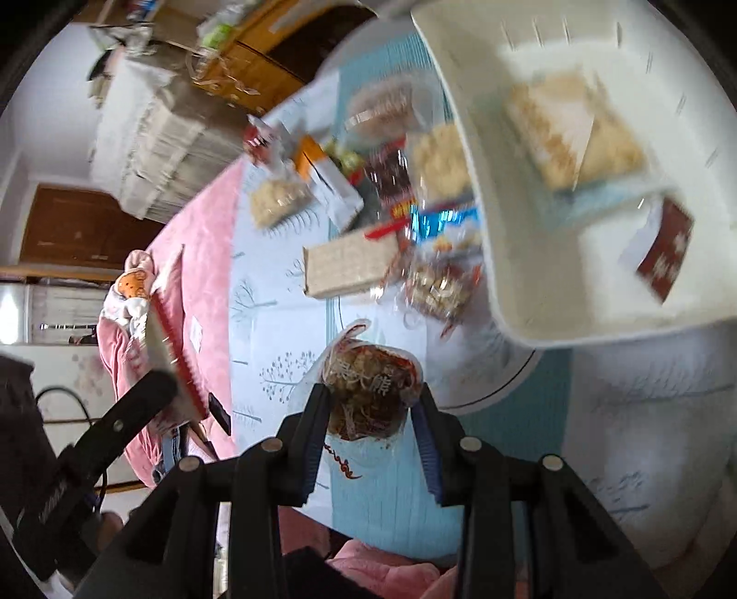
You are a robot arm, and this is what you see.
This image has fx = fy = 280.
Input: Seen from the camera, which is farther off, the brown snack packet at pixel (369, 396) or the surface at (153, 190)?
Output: The surface at (153, 190) is farther.
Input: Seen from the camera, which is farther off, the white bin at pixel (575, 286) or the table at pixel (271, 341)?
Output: The table is farther.
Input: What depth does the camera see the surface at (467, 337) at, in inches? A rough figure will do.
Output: It's roughly 8 inches from the lens.
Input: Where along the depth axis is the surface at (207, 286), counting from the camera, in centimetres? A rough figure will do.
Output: It's roughly 75 centimetres from the lens.
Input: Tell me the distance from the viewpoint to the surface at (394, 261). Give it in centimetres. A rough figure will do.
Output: The camera is 23 centimetres from the surface at (394, 261).
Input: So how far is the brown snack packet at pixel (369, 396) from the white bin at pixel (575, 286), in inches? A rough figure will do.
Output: Looks like 6 inches.
